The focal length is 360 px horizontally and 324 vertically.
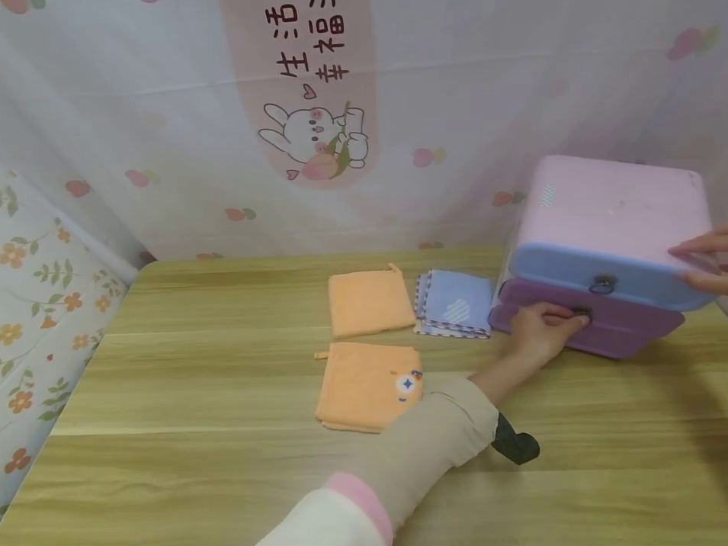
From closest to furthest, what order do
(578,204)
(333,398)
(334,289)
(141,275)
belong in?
(578,204)
(333,398)
(334,289)
(141,275)

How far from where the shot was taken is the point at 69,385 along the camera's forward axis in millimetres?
540

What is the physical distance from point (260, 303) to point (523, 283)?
0.42 metres

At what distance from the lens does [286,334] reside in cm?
58.7

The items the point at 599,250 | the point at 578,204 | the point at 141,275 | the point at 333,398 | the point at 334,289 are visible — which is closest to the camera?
the point at 599,250

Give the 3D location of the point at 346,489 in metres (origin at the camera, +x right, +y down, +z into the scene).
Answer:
(-0.012, 0.172, 0.256)

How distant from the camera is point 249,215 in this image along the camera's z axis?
604mm

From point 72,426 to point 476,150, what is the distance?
715 mm

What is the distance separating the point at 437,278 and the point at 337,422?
296 millimetres

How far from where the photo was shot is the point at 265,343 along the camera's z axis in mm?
579

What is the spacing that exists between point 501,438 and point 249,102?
514mm

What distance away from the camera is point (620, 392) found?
0.49 meters

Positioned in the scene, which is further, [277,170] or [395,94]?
[277,170]

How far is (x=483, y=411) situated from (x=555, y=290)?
0.20 meters

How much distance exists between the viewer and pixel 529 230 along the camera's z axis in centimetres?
41.6

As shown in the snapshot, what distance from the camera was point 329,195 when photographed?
1.943 feet

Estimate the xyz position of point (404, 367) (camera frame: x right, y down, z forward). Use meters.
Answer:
(0.059, 0.152, 0.517)

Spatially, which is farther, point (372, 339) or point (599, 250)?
point (372, 339)

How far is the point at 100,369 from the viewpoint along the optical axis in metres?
0.55

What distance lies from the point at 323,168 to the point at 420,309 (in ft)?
0.95

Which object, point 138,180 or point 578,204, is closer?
point 578,204

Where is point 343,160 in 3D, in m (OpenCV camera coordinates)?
(-0.030, -0.186, 0.537)

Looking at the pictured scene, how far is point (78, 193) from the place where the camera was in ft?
1.94
